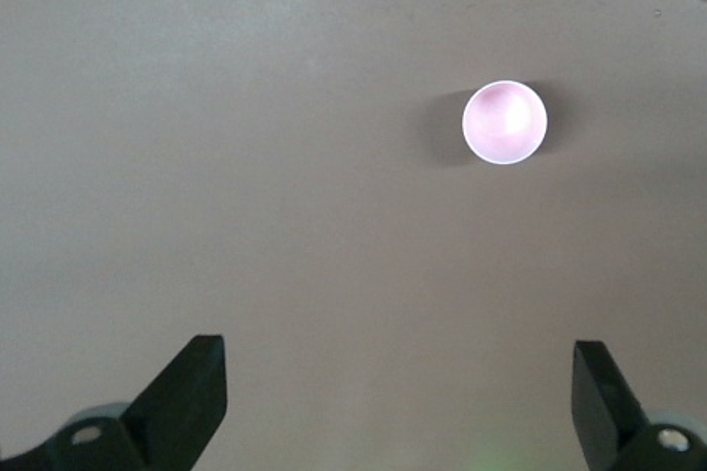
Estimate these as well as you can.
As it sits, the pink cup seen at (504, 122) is 6 centimeters tall.
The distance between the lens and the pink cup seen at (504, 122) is 62 centimeters.
